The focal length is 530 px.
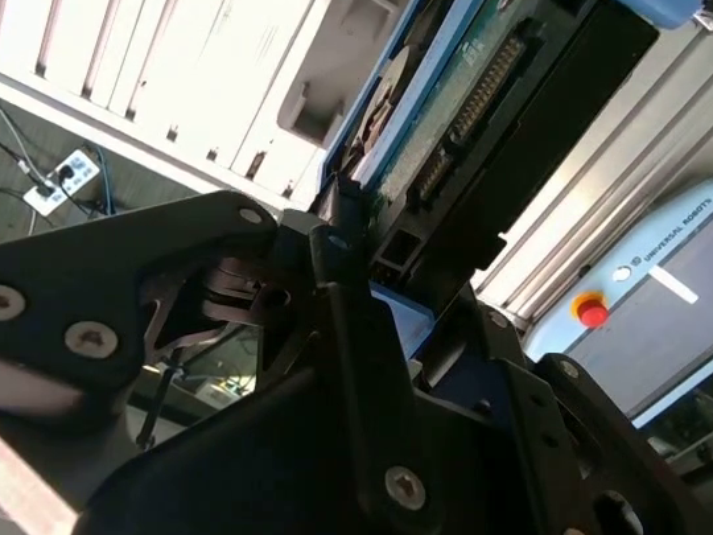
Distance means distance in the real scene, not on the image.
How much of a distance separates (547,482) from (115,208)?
154.8cm

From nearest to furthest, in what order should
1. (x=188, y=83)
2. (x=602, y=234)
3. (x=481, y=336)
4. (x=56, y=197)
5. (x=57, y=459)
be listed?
(x=57, y=459) → (x=481, y=336) → (x=188, y=83) → (x=602, y=234) → (x=56, y=197)

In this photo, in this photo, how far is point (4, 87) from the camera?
1.500ft

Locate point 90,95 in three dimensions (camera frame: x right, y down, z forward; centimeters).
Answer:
(-24.1, -15.5, 46.9)

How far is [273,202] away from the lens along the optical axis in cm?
52.9

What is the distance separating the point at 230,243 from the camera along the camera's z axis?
0.331ft

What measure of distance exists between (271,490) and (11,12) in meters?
0.514

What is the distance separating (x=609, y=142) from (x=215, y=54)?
0.372 meters

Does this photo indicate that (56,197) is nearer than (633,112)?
No

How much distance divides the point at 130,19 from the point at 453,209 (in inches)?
16.86

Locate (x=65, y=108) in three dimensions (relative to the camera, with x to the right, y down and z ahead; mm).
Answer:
(-266, -145, 474)

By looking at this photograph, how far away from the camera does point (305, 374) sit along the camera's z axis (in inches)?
3.36

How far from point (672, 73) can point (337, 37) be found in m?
0.300

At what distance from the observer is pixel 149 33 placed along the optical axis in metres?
0.440

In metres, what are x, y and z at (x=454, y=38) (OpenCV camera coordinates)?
(0.024, -0.056, 0.127)

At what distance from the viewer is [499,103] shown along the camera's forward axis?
0.348 feet

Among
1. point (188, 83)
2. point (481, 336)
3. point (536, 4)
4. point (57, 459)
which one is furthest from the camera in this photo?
point (188, 83)

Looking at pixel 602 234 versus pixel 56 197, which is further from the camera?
pixel 56 197

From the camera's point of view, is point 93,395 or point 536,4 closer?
point 93,395

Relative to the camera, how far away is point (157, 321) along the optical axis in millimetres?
95

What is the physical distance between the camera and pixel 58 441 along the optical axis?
6.4cm

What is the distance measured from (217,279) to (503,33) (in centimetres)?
7.5

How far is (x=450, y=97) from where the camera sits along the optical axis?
118 mm
